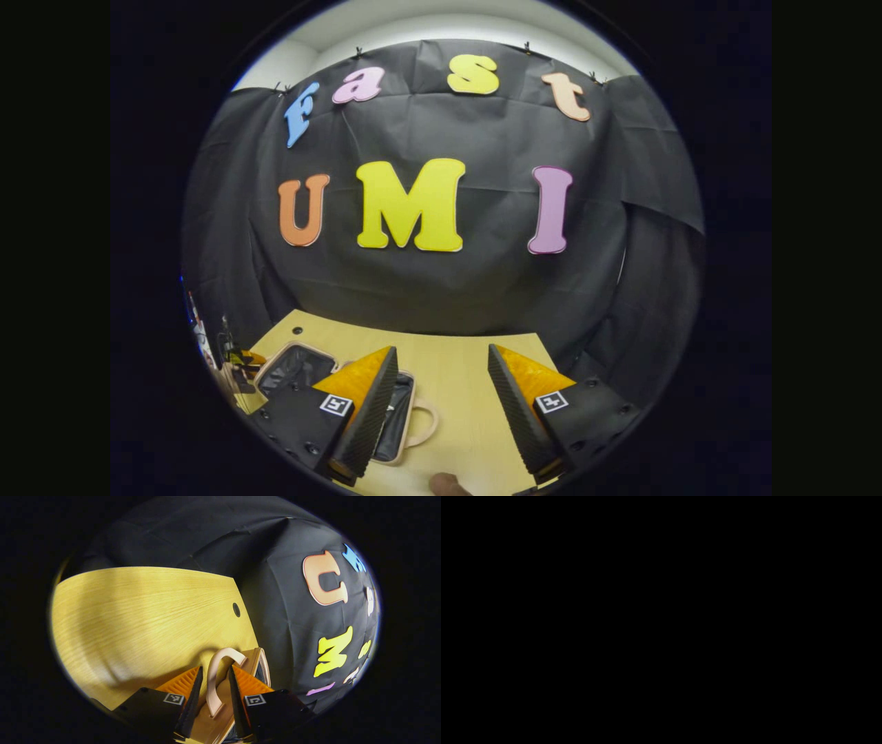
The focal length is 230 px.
I'd like to know the distance between the suitcase located at (310, 375) and the surface at (282, 166). Answer in a sentence. The distance is about 92.2 cm.
I'd like to know the distance between the surface at (285, 141) and the table located at (454, 366). Answer in a sentence. The distance is about 123.3 cm.
I'd like to know the distance between the surface at (459, 270) and the surface at (579, 281). Answer in a sentence. The distance is about 46.4 cm.
